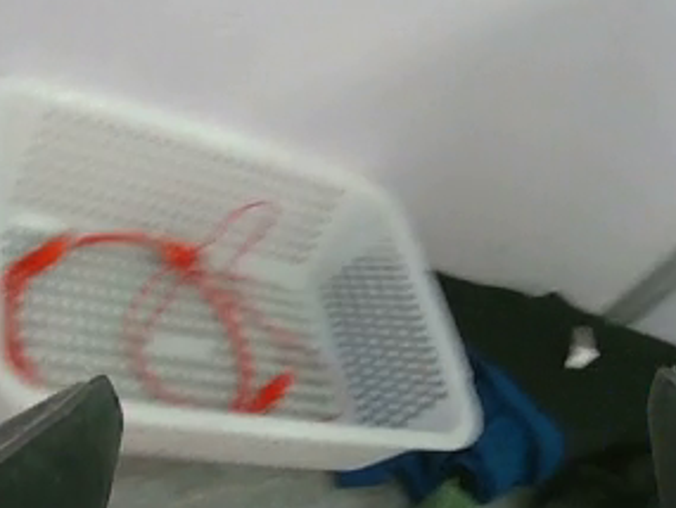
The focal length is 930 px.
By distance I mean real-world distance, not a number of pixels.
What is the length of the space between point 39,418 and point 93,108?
573 mm

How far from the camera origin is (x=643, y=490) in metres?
0.790

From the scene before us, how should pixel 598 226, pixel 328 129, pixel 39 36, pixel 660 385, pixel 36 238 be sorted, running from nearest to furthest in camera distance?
pixel 660 385, pixel 39 36, pixel 36 238, pixel 328 129, pixel 598 226

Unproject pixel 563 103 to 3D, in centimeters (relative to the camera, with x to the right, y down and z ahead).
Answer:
(19.3, -12.8, 78.7)

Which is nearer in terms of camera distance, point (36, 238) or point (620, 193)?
point (36, 238)

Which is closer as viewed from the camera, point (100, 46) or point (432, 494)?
point (100, 46)

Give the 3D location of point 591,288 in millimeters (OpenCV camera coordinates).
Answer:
(283, 39, 1022)

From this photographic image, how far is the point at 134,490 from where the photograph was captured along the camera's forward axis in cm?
60.4

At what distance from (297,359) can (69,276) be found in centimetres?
18.9

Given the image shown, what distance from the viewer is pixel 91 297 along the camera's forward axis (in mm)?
678

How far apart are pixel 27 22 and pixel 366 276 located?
323mm

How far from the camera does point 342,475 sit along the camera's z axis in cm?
71.0

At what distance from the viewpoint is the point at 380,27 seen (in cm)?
68.3

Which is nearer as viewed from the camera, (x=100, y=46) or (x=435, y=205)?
(x=100, y=46)

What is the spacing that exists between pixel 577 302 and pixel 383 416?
409 millimetres

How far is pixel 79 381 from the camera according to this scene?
2.060 feet

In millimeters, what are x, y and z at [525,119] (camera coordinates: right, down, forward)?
(161, -114, 792)

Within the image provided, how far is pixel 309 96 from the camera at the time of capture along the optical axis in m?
0.717

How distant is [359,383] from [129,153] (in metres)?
0.250

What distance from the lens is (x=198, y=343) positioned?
2.321ft

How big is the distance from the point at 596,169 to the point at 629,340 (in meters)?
0.174

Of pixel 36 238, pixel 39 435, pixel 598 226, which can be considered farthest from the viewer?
pixel 598 226

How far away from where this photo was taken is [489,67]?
73.6 centimetres
